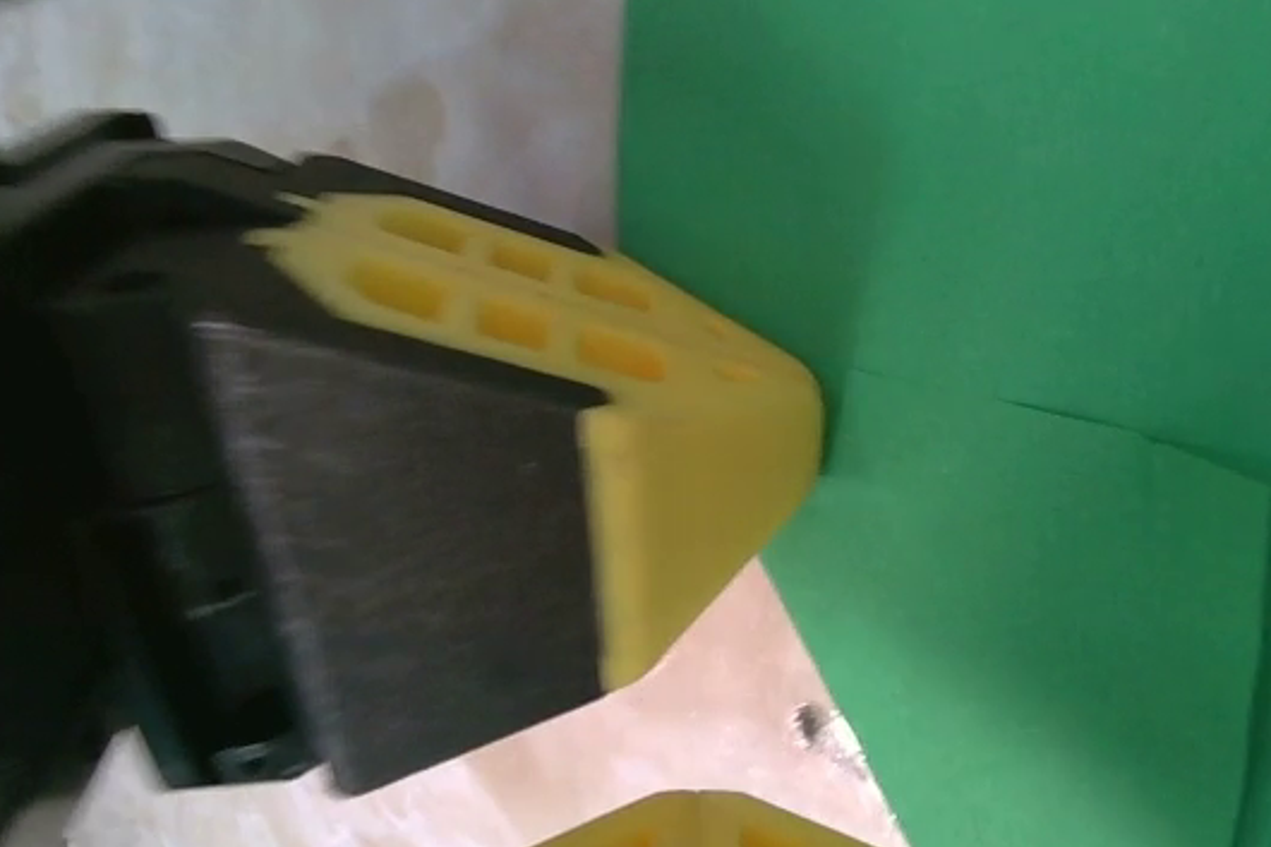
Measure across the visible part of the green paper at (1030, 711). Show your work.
Real span: about 5.1 cm
Opposite edges: (819, 658), (1242, 764)
Span in the image = sqrt((1242 - 819)^2 + (764 - 658)^2) = 436 px
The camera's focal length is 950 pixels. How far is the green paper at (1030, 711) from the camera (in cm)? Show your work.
Depth = focal length * real span / span in the image = 950 * 5.1 / 436 = 11.1 cm
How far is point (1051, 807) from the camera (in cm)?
11.0
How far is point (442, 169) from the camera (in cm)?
16.6
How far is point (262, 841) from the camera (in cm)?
27.1
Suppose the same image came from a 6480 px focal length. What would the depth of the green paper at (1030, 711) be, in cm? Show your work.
Depth = focal length * real span / span in the image = 6480 * 5.1 / 436 = 75.8 cm
